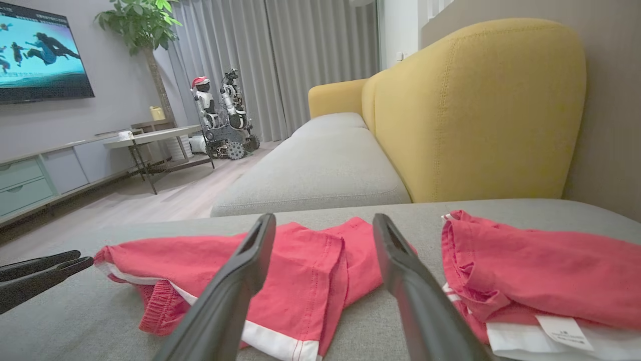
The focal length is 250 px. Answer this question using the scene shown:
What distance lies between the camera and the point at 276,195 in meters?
0.667

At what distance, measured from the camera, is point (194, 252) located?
27.8 cm

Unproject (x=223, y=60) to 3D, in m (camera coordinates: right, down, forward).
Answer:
(-1.372, -1.961, 3.423)

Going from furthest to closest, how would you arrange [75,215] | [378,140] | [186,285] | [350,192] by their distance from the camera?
[75,215] > [378,140] > [350,192] > [186,285]

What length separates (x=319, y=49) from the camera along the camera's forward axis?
326.4 cm

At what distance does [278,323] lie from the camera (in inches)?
8.48

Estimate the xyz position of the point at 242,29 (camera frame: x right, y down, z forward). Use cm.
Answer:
(-105.1, -228.4, 326.0)

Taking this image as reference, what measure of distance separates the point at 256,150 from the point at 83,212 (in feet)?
6.128

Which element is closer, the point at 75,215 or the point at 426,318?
the point at 426,318

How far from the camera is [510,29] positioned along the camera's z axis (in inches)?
17.33

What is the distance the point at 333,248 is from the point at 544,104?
0.504m

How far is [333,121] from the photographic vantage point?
2.055 meters

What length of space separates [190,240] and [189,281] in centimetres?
6.2

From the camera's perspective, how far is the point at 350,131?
1.405 m

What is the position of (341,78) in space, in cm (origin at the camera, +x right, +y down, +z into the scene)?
(28.1, -167.1, 337.5)

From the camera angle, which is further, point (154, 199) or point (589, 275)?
point (154, 199)

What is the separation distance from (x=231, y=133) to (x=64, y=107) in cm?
148.5

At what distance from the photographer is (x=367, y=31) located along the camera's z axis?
3.136 m

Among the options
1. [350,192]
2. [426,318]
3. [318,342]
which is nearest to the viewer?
[426,318]

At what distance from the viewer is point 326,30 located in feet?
10.423

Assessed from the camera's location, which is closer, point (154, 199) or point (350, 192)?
point (350, 192)

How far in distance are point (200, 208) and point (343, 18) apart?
3.008 m

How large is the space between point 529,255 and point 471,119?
0.343 meters
